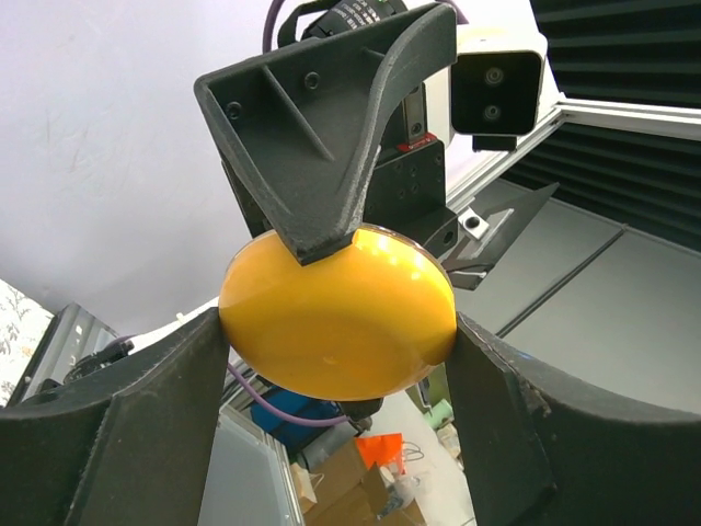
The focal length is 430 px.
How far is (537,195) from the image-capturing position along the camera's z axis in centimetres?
75.8

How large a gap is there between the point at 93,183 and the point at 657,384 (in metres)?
2.836

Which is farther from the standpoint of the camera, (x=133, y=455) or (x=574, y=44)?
(x=574, y=44)

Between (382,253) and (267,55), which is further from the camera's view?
(267,55)

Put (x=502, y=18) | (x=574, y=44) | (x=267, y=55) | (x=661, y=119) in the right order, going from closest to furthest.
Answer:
(x=267, y=55) → (x=661, y=119) → (x=502, y=18) → (x=574, y=44)

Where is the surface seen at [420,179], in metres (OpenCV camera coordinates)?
(0.038, -0.043, 0.212)

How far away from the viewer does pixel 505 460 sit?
0.085 metres

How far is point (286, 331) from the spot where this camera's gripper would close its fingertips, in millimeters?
34

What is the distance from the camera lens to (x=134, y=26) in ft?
1.889

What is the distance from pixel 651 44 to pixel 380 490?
2675mm

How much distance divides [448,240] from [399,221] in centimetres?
3.0

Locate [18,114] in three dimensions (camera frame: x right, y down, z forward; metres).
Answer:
(-0.439, -0.206, 0.575)

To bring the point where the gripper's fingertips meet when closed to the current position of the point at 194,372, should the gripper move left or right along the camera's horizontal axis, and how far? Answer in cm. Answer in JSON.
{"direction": "left", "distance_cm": 3.4}

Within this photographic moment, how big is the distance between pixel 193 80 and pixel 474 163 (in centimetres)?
53.4

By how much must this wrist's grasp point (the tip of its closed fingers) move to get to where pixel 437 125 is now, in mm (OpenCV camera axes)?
(51, -91, 71)

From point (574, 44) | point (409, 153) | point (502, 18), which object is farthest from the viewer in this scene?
point (574, 44)

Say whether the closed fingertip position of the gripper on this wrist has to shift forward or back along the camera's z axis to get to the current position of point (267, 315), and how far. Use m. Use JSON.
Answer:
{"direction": "back", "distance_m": 0.033}

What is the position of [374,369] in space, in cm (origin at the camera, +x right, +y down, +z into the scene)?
(0.9, 3.0, 12.5)

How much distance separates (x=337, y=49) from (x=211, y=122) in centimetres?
5.2

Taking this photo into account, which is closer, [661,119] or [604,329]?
[661,119]

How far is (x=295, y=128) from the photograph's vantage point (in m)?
0.139

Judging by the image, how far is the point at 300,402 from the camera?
2438 mm

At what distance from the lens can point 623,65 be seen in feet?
7.892

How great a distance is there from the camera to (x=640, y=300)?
274.0 centimetres

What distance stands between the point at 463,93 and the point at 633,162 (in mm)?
3306

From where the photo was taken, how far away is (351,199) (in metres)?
0.110

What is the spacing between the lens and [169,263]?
2.425ft
